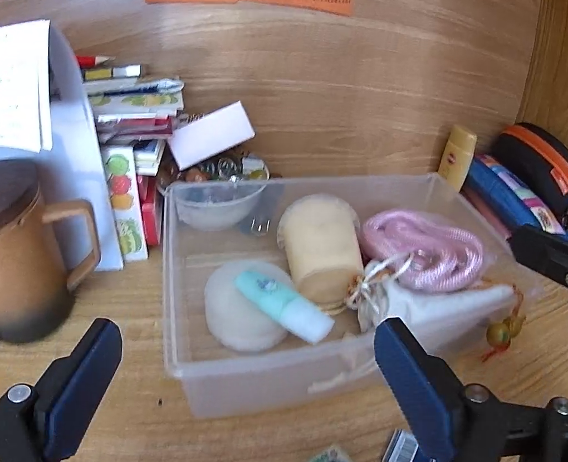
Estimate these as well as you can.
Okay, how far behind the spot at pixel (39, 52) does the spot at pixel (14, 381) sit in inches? 2.0
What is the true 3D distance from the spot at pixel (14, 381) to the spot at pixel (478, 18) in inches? 23.9
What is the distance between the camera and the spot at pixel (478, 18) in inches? 12.8
